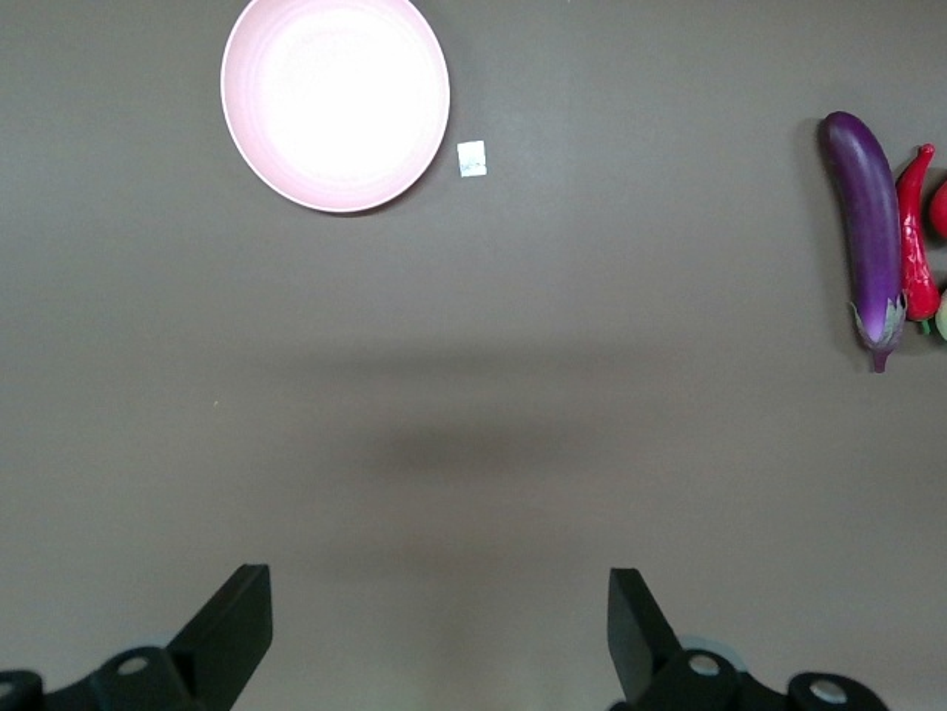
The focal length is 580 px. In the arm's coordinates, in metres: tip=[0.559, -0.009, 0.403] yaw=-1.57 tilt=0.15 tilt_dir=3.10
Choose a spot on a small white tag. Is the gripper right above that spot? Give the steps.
Small white tag: pixel (471, 157)
Where the gripper would land: (469, 325)
Gap right in the picture ≈ 0.006 m
Gap up in the picture ≈ 0.156 m
Picture right, in the arm's axes = (cos(yaw), sin(yaw)) = (cos(-1.57), sin(-1.57)) = (0.001, -1.000)
Picture up, in the arm's axes = (-sin(yaw), cos(yaw)) = (1.000, 0.001)
Move = gap right * picture right + gap up * picture up = 0.006 * (0.001, -1.000) + 0.156 * (1.000, 0.001) = (0.156, -0.006) m
Target = tip + move = (0.559, -0.009) + (0.156, -0.006) = (0.715, -0.015) m
Distance to move = sqrt(0.156^2 + (-0.006)^2) = 0.156 m
Lined up (within 0.02 m)? 0.156 >= 0.02, so no
